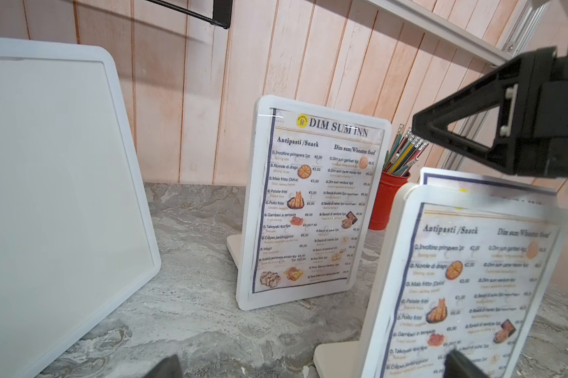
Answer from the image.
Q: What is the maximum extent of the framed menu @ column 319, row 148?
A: 0.212 metres
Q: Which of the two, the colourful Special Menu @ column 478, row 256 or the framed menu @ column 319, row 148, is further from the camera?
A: the framed menu
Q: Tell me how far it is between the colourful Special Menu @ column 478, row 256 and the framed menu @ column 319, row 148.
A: 0.163 metres
